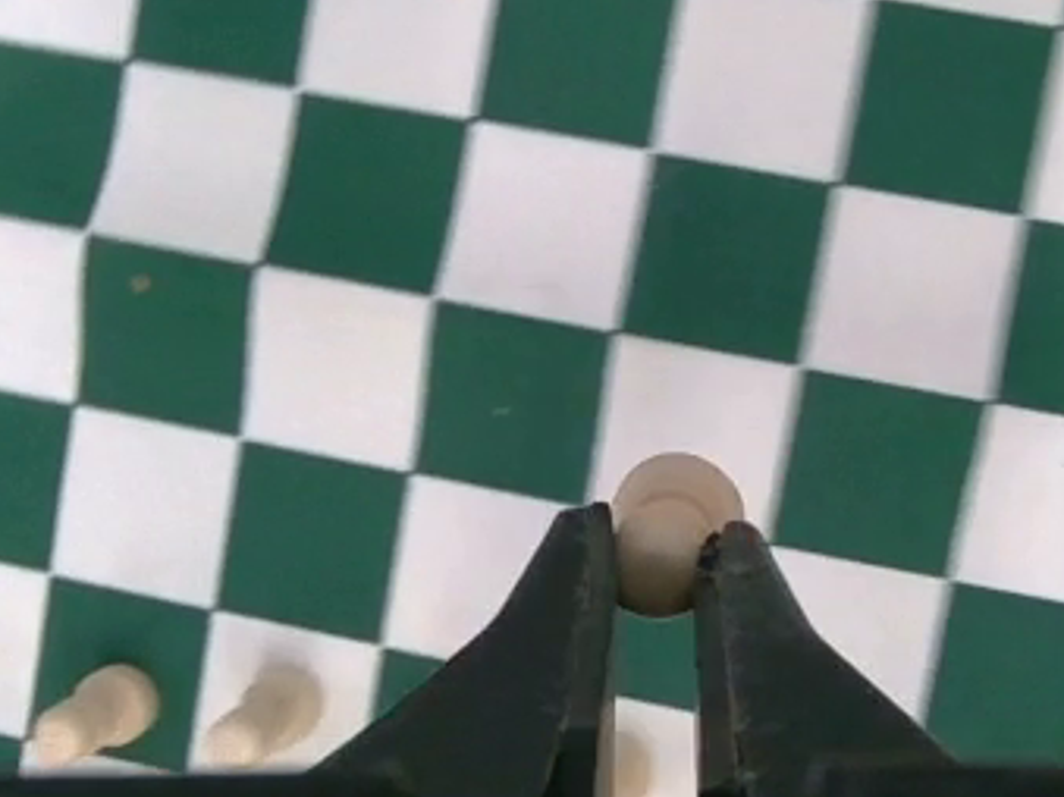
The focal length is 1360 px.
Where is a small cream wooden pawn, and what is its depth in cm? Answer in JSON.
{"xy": [111, 710], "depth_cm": 28.1}
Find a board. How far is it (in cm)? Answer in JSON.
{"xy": [415, 180], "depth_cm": 27.4}
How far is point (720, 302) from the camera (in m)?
0.269
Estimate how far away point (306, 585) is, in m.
0.283
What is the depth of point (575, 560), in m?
0.125
